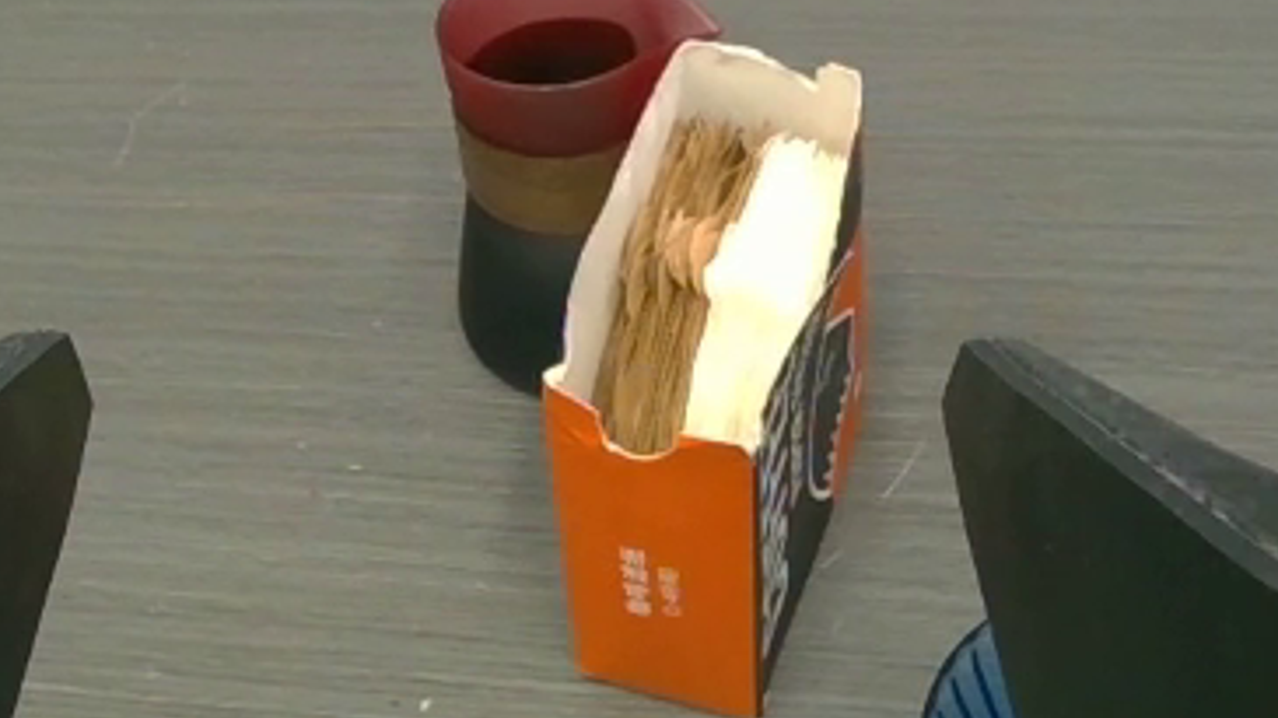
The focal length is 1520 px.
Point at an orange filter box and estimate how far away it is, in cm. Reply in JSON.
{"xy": [691, 527], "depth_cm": 35.6}
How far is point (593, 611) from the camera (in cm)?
40.7
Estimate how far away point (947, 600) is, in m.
0.45
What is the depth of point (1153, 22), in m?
0.63
